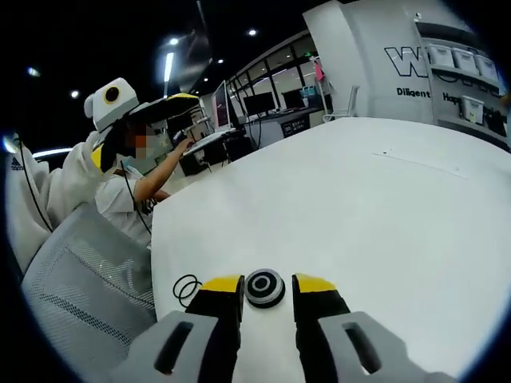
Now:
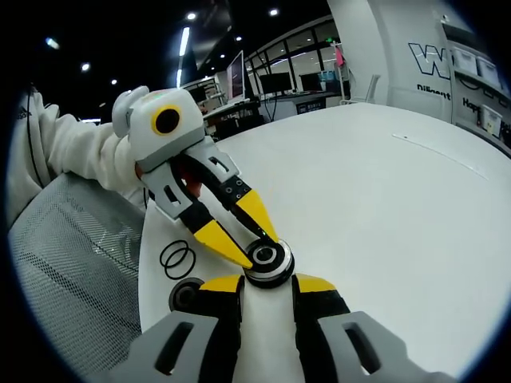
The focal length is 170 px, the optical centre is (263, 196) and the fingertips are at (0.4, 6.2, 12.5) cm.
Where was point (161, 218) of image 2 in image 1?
[168, 253]
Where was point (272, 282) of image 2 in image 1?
[268, 303]
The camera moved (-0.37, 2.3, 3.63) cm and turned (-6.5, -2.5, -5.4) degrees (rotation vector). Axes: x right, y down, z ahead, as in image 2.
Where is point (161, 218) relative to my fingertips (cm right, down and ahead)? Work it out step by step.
In image 1: (168, 253)
Lens distortion: too large to triangulate
Depth by eye ≈ 24.5 cm
Right of the camera ≈ -17.0 cm
Down from the camera ≈ 3.7 cm
Offset = (right, down, depth) − fingertips = (-17.0, 3.7, 24.5) − (0.4, 6.2, 12.5) = (-17.4, -2.5, 12.0) cm
Between the fingers? no
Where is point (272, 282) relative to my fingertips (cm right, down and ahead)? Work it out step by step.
In image 1: (268, 303)
Lens distortion: too large to triangulate
Depth by eye ≈ 11.5 cm
Right of the camera ≈ 0.7 cm
Down from the camera ≈ 6.4 cm
Offset = (right, down, depth) − fingertips = (0.7, 6.4, 11.5) − (0.4, 6.2, 12.5) = (0.3, 0.2, -1.0) cm
Between the fingers? yes
